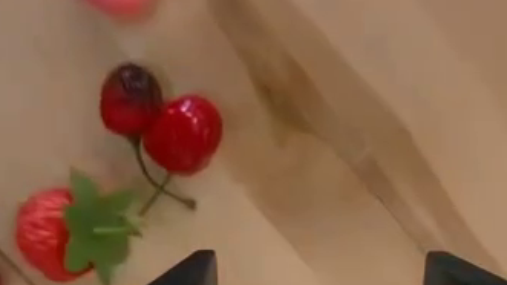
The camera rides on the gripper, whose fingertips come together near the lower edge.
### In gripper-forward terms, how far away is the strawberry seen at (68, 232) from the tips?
6 cm.

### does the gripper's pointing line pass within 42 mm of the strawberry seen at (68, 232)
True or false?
False.

